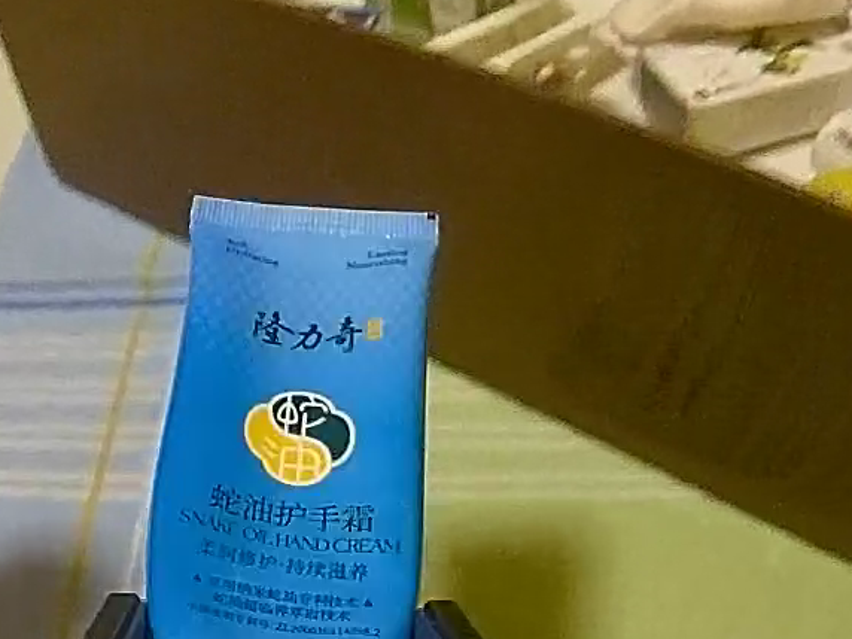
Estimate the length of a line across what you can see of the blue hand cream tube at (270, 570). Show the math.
Actual span ≈ 3.6 cm
Opposite edges: (147, 561), (418, 581)
Span in the image = sqrt((418 - 147)^2 + (581 - 561)^2) = 272 px
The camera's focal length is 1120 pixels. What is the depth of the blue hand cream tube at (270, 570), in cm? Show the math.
Distance from the camera = focal length * actual span / span in the image = 1120 * 3.6 / 272 = 14.8 cm
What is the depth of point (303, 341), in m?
0.171
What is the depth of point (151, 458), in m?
0.334
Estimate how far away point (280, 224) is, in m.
0.184
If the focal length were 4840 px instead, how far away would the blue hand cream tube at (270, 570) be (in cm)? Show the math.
Distance from the camera = focal length * actual span / span in the image = 4840 * 3.6 / 272 = 64.1 cm
